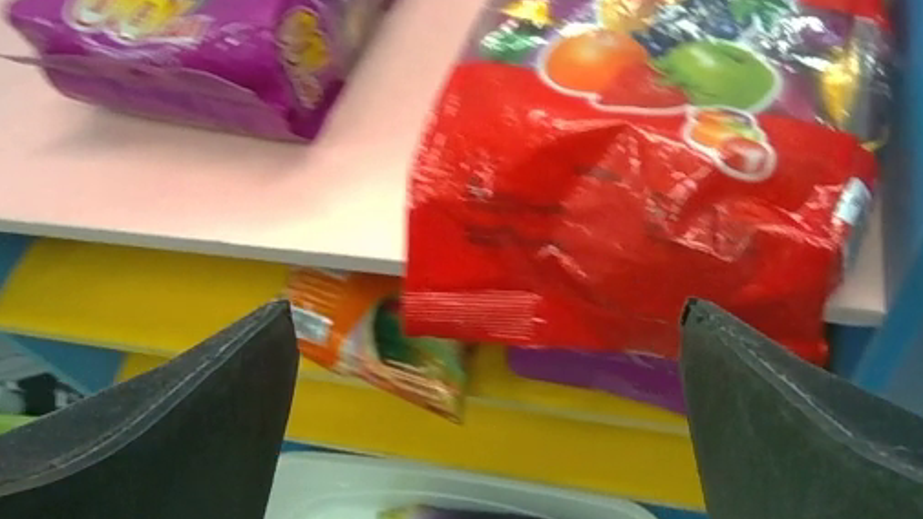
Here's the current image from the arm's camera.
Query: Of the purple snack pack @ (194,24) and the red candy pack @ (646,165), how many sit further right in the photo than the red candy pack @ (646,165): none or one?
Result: none
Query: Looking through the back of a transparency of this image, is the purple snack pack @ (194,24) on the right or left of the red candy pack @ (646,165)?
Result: right
